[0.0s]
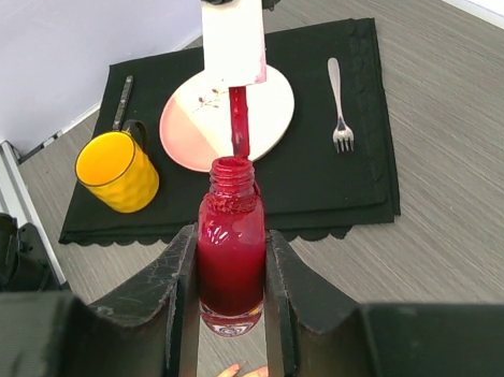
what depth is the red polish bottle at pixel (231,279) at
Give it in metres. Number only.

0.118

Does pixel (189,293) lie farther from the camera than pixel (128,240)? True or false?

False

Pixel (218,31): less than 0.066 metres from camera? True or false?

False

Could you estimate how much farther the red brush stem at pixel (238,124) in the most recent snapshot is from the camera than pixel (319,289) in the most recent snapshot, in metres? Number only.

0.023

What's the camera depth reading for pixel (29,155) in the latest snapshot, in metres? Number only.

0.757

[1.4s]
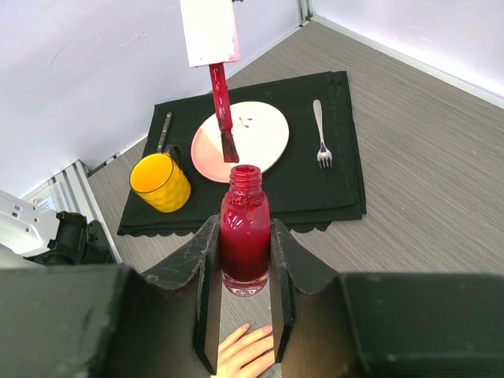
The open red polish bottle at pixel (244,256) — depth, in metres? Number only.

0.121

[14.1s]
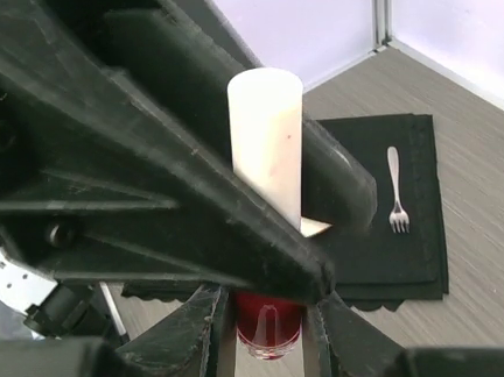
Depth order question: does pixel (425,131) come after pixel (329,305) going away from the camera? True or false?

True

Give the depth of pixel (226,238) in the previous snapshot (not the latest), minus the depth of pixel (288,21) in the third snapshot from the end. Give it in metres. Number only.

-0.605

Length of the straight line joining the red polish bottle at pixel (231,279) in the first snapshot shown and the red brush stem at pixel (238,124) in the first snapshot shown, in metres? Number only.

0.043

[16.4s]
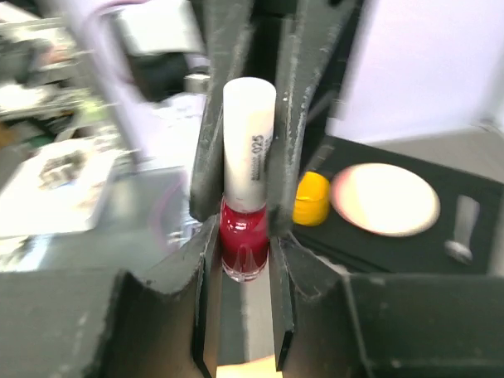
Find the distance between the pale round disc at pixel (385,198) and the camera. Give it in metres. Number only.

0.708

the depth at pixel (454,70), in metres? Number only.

0.802

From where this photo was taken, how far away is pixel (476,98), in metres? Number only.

0.863

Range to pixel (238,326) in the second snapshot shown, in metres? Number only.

0.465

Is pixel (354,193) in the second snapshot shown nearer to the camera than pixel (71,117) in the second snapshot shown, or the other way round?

pixel (354,193) in the second snapshot shown

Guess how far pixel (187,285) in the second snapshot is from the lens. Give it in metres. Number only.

0.065

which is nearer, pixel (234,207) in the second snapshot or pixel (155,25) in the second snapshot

pixel (234,207) in the second snapshot

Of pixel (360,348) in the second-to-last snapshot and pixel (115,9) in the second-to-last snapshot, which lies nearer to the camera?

pixel (360,348) in the second-to-last snapshot

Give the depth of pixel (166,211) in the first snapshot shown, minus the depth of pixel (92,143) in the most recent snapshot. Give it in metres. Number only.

-0.375

